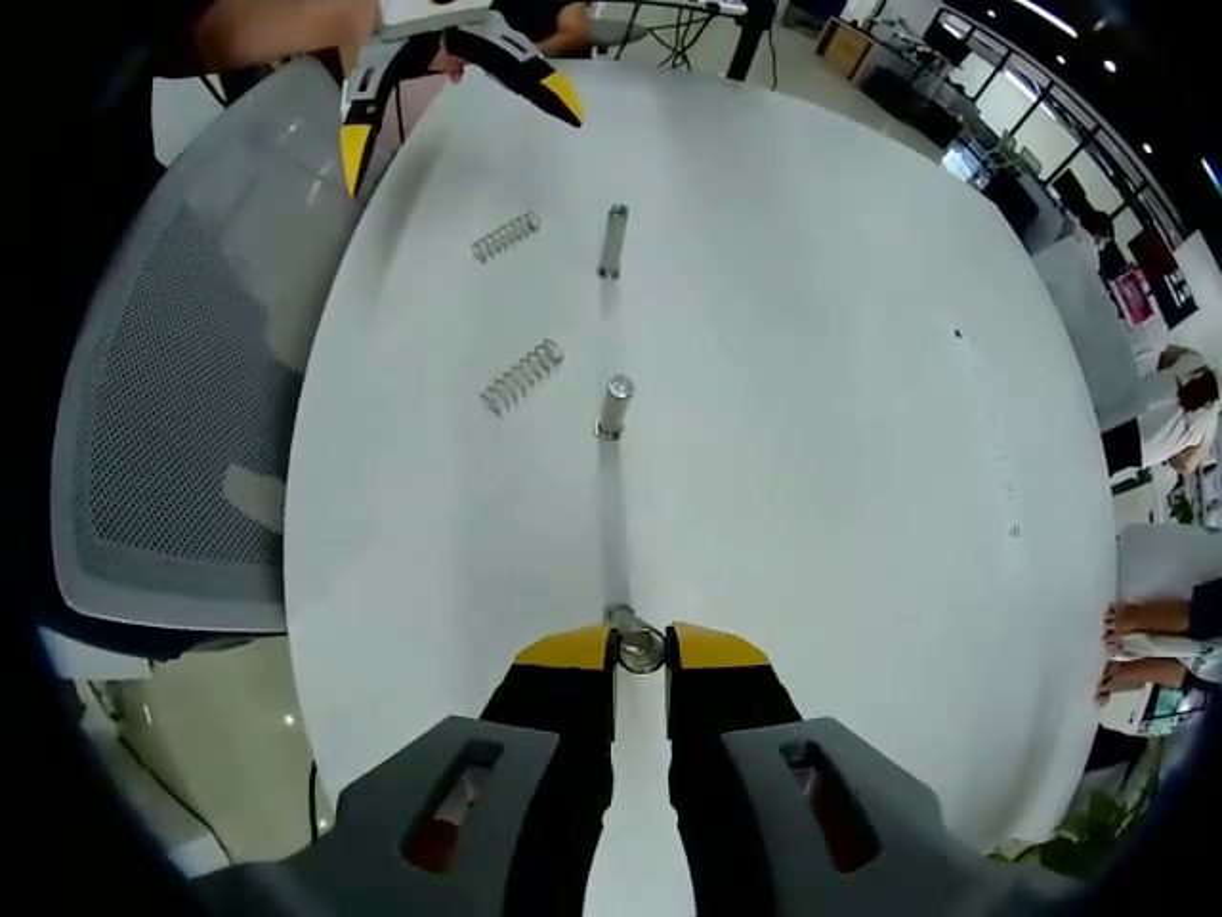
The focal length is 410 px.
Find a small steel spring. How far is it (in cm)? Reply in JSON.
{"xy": [516, 383], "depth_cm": 22.4}
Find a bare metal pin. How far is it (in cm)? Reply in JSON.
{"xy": [617, 220], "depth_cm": 20.5}
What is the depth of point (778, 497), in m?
0.227
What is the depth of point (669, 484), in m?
0.220
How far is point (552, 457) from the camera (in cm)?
21.5
